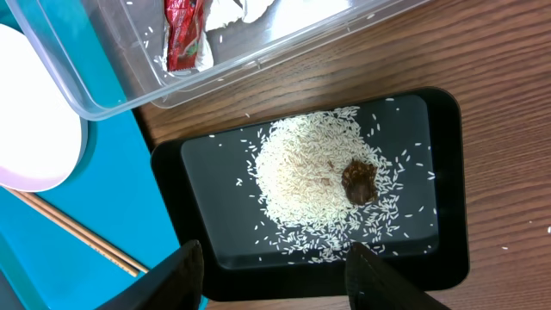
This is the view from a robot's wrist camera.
Right now, the black tray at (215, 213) is 0.234m from the gripper tips.
